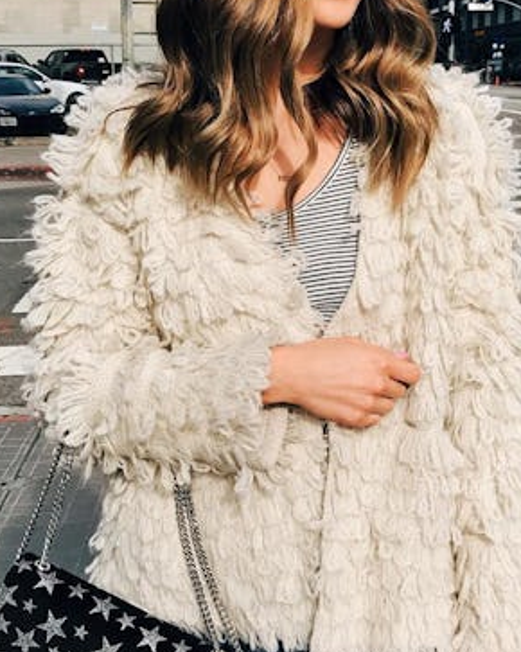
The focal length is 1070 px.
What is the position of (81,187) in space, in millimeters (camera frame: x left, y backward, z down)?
(242, -1453, -187)

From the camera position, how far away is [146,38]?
33.1 meters

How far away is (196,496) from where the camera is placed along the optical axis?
4.74 feet

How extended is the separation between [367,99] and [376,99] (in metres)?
0.02

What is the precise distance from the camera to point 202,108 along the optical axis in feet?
4.69

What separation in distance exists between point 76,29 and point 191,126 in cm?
3989

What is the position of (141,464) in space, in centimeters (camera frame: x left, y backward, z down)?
(16, -143, 18)

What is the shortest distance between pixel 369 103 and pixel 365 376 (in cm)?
39

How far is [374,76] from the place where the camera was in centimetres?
149

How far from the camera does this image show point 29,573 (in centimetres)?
143

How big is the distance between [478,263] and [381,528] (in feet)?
1.19

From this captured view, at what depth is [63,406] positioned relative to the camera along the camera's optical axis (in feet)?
4.70

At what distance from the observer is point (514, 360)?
1.37m

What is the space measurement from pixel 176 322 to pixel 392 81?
45cm

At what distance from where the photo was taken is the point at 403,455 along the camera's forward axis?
137 centimetres

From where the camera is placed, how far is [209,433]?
135 cm

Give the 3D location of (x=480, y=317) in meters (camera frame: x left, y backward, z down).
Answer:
(-0.28, -1.37, -0.01)

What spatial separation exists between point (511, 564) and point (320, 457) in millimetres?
275
